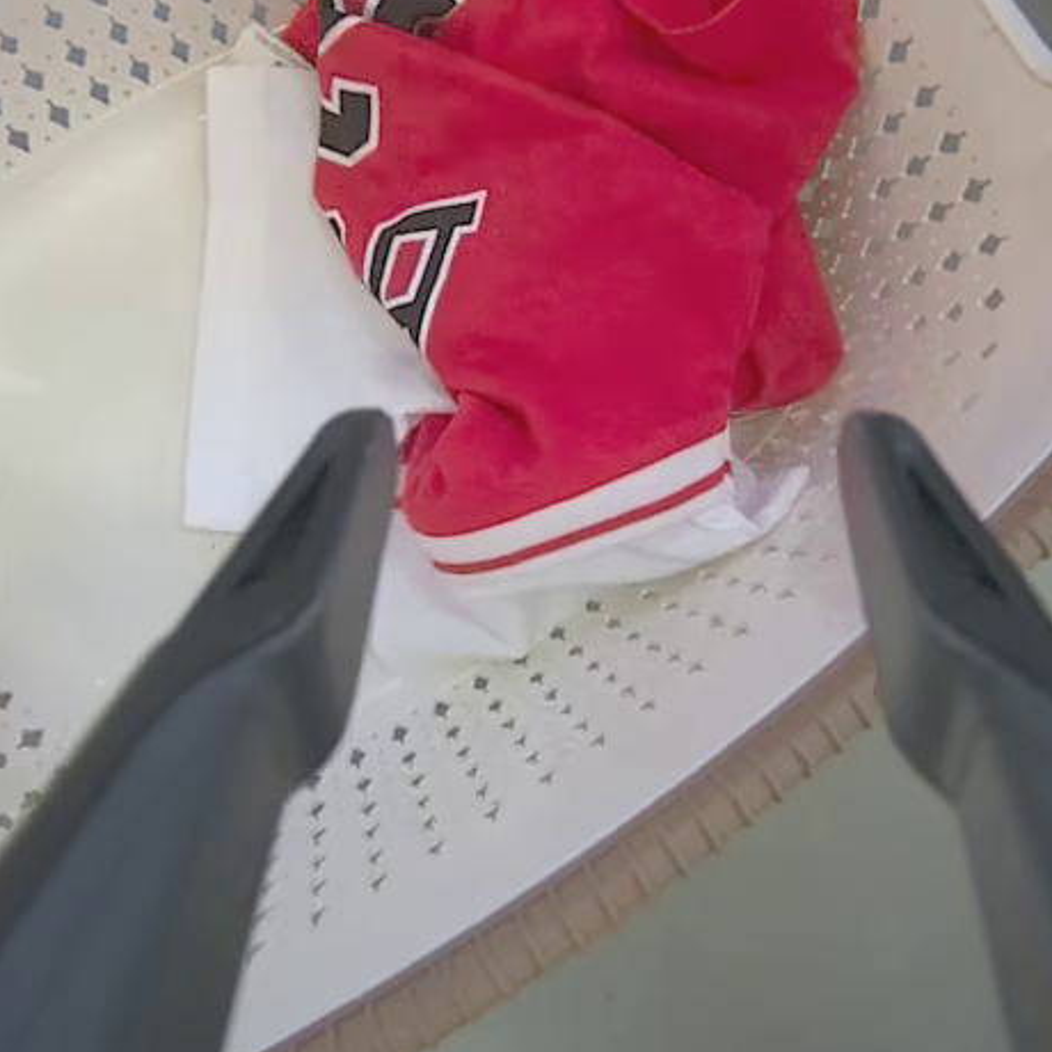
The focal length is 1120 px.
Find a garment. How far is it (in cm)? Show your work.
Location: (586, 62)
Edge pixels: (342, 245), (814, 170)
Size in the image = sqrt((814 - 342)^2 + (245 - 170)^2) = 478 px
True size ≈ 12.2 cm
Distance from the camera = focal length * true size / size in the image = 1120 * 12.2 / 478 = 28.6 cm
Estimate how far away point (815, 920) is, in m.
0.321
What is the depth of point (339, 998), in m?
0.167
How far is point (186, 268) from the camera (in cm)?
30.0
